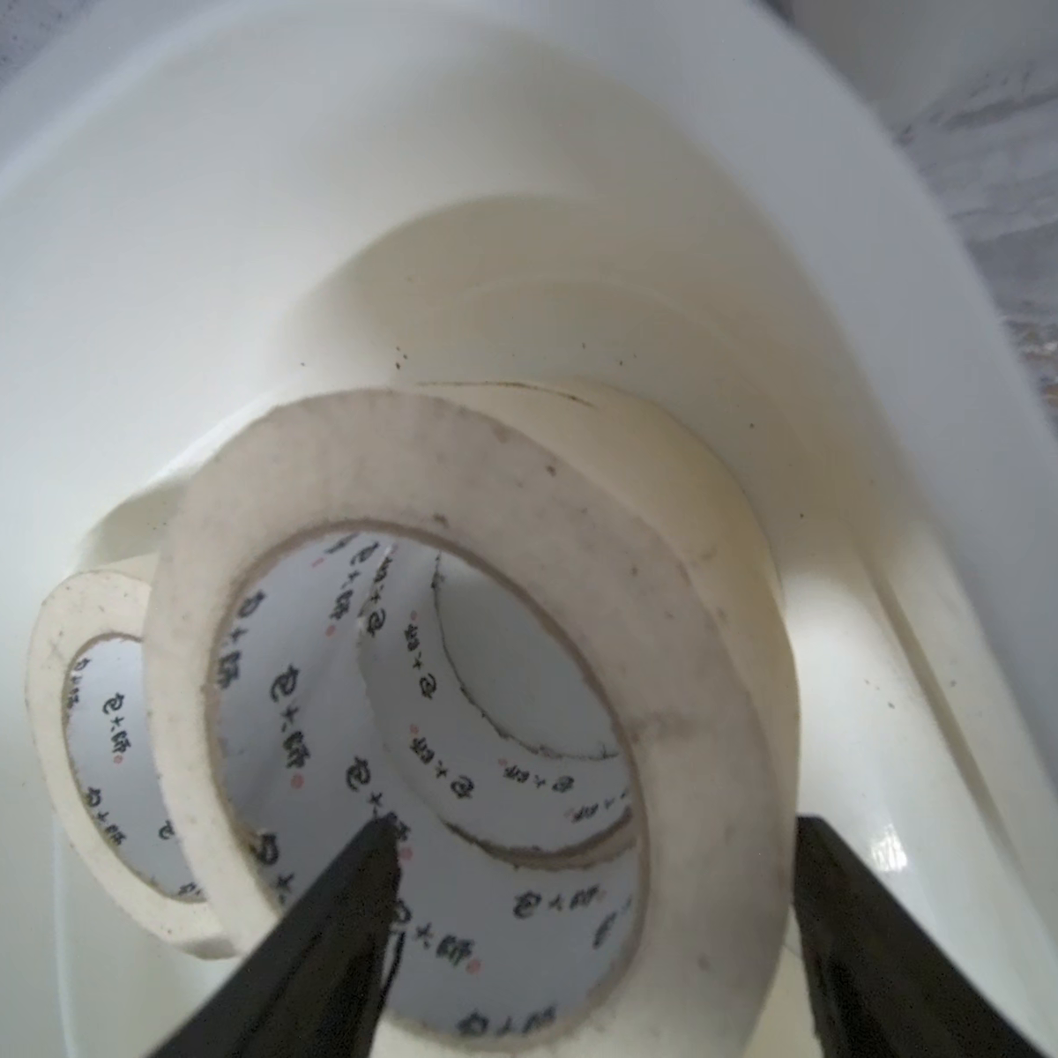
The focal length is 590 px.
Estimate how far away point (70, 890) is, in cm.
22.5
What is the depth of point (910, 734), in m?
0.132
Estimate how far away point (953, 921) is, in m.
0.134
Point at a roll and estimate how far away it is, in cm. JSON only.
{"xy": [88, 714], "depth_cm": 18.6}
